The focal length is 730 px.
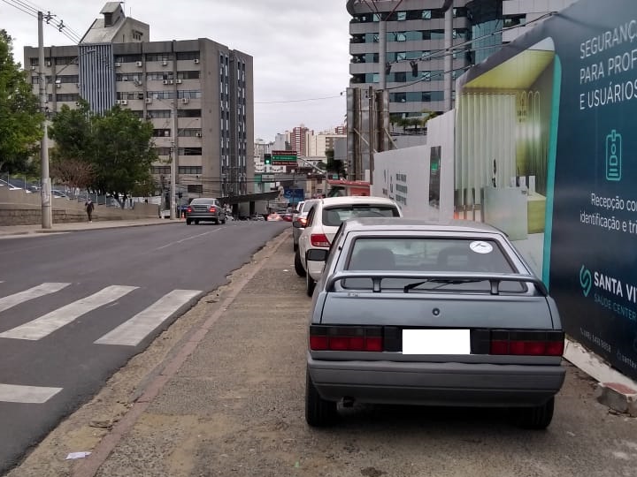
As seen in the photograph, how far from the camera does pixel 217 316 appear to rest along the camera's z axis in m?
9.90

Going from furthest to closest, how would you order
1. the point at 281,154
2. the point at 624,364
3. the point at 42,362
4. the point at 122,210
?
1. the point at 281,154
2. the point at 122,210
3. the point at 42,362
4. the point at 624,364

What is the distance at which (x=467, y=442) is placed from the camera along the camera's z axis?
4.94m

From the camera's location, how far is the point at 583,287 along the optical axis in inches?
265

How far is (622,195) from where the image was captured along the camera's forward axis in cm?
580

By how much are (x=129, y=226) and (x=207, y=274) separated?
28431mm

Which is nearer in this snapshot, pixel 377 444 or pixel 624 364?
pixel 377 444

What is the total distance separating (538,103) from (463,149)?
4.48 meters

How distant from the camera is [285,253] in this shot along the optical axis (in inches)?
778

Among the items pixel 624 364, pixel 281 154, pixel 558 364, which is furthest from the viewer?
pixel 281 154

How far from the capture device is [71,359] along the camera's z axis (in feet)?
24.3

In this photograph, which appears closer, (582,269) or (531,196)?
(582,269)

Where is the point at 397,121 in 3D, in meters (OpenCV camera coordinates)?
(8.27, -12.24, 76.19)

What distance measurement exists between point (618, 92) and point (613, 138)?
376 mm

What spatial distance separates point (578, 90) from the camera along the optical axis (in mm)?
6776

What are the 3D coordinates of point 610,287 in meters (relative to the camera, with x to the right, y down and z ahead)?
(2.45, 0.41, 6.11)

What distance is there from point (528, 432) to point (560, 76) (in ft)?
12.3

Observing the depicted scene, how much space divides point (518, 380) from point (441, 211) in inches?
409

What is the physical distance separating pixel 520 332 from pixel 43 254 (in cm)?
1644

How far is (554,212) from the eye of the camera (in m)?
7.46

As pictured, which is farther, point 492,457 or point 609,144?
point 609,144

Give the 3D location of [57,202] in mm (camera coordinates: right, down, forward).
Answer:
(-15871, -2176, 44460)

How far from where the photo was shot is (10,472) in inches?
176
